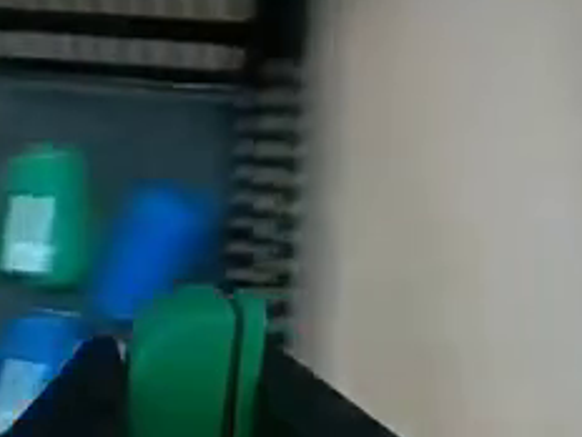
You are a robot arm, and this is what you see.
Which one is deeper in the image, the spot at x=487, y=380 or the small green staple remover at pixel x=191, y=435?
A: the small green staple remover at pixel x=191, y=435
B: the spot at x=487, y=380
B
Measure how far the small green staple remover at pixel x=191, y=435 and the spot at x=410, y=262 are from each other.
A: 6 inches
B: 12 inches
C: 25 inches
A
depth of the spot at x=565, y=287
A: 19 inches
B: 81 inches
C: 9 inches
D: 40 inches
C
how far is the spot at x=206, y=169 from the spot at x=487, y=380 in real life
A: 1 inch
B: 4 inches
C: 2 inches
B
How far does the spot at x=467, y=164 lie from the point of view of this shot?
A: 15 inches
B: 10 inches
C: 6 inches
B
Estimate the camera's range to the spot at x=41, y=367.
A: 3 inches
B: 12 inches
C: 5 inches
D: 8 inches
D
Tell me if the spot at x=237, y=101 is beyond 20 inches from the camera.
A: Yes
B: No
B
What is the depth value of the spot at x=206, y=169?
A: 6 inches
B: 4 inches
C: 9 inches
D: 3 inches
C
